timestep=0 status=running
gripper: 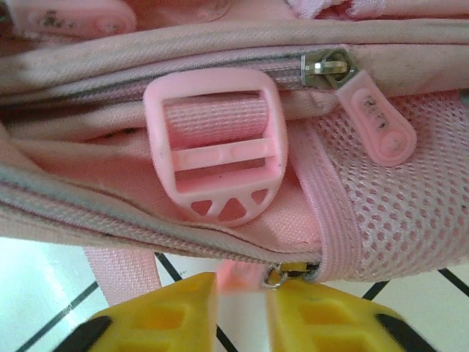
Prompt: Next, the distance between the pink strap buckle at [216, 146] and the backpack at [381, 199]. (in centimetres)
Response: 4.4 cm.

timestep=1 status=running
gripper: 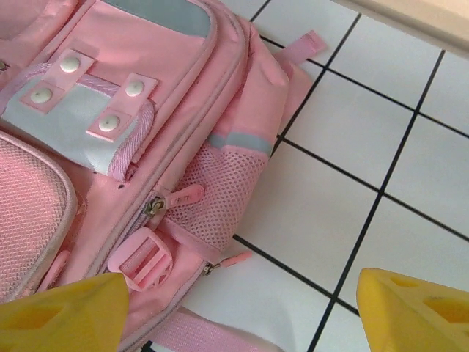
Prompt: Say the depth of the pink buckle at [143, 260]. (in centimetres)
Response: 17.8 cm.

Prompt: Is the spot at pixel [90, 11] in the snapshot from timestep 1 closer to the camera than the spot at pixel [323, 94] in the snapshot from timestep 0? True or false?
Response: False.

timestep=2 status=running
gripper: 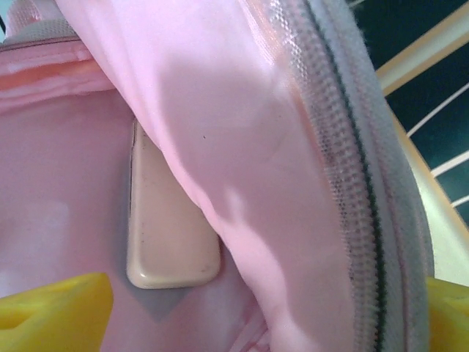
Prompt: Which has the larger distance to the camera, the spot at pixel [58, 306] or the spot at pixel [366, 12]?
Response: The spot at pixel [366, 12].

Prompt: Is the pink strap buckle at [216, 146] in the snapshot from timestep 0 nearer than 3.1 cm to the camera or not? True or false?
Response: False.

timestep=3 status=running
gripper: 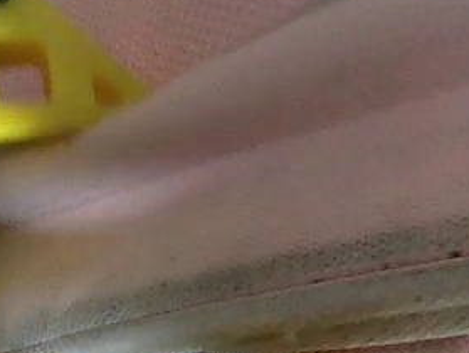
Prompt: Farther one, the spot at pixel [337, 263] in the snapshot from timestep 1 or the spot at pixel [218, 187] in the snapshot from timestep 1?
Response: The spot at pixel [337, 263] in the snapshot from timestep 1.

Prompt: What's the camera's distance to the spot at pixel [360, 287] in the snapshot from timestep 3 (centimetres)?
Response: 7.7 cm.

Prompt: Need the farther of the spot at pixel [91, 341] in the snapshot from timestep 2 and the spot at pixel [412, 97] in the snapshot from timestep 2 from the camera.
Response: The spot at pixel [412, 97] in the snapshot from timestep 2.

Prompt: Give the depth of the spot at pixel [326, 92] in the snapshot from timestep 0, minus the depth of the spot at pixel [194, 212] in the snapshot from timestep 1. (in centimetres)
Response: -12.1 cm.

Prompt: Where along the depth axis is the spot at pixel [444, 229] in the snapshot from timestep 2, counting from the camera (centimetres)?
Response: 45.8 cm.

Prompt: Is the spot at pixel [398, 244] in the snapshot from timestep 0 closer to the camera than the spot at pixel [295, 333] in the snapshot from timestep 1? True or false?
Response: True.

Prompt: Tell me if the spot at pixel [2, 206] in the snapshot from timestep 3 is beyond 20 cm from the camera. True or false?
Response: False.

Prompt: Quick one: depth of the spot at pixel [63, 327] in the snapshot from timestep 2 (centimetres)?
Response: 6.9 cm.

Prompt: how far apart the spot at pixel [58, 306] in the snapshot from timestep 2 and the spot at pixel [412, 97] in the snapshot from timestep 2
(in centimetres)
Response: 51.3 cm.

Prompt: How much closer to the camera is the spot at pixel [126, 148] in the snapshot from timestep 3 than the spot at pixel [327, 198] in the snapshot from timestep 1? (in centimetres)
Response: 14.7 cm.

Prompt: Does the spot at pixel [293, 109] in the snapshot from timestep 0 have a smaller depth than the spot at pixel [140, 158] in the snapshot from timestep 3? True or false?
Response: True.

